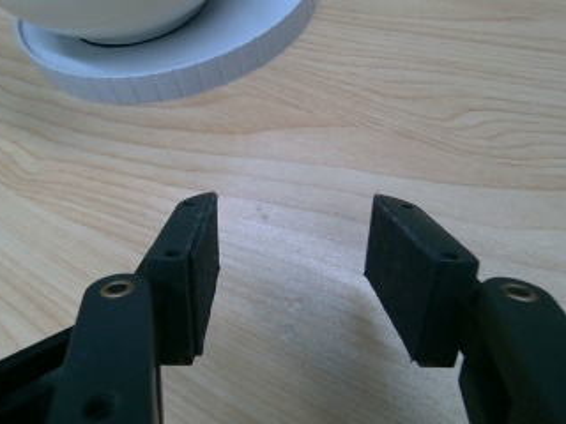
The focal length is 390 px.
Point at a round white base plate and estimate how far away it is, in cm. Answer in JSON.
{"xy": [241, 30], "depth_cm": 17.7}
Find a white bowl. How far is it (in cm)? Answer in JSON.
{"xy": [99, 22], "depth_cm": 15.2}
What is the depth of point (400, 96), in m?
0.163
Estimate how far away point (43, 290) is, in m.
0.134
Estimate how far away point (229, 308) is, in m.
0.122
